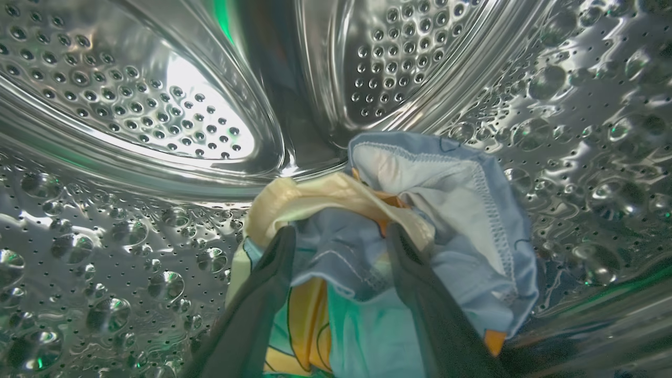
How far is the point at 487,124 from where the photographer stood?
22.5cm

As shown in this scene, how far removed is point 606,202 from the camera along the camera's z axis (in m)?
0.151

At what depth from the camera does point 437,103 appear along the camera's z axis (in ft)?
0.862

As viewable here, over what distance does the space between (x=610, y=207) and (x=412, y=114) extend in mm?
180

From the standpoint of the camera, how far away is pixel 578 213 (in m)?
0.162

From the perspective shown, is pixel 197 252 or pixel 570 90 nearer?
pixel 570 90

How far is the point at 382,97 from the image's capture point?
0.269m

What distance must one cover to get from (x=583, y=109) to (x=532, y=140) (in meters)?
0.035

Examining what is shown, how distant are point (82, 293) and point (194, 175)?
5.83 inches

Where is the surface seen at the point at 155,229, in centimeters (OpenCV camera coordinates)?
(-17.2, 2.7, 24.3)

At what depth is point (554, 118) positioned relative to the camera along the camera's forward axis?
0.595 feet

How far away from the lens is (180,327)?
0.197 meters

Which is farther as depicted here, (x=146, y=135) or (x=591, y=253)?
(x=146, y=135)

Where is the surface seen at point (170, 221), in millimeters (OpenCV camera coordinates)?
(-165, 20, 255)

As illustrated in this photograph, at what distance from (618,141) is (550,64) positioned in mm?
76

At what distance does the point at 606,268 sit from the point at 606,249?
0.011 metres

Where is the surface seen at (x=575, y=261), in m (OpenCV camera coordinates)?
(0.151, 0.038, 0.158)

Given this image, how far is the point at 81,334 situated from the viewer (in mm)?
167

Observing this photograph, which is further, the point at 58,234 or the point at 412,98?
the point at 412,98

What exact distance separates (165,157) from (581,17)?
0.378 metres

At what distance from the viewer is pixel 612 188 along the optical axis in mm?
150
